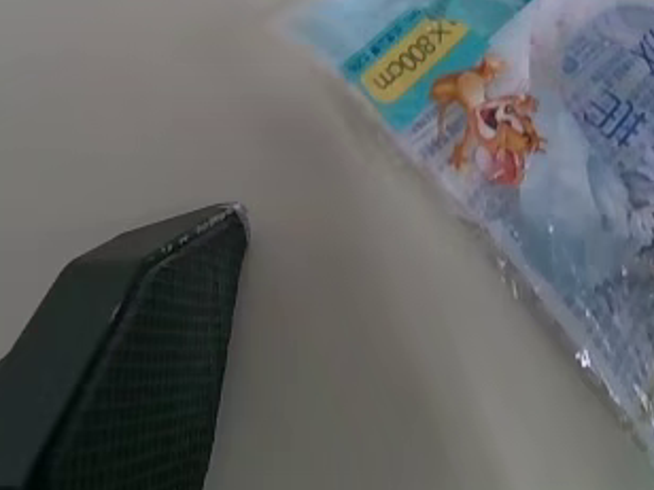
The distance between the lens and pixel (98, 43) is 104 mm.
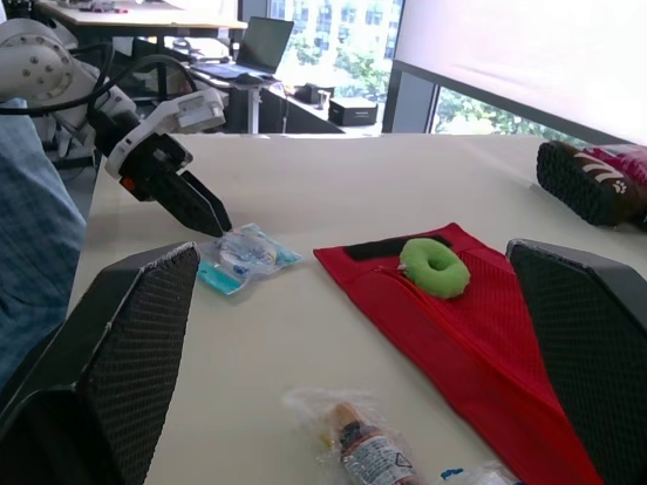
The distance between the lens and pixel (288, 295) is 387 mm.
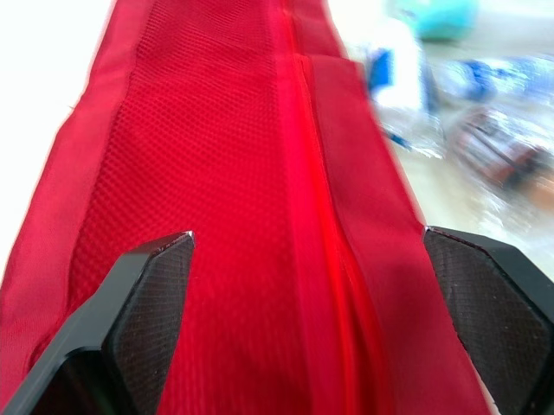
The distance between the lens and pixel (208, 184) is 149 mm.
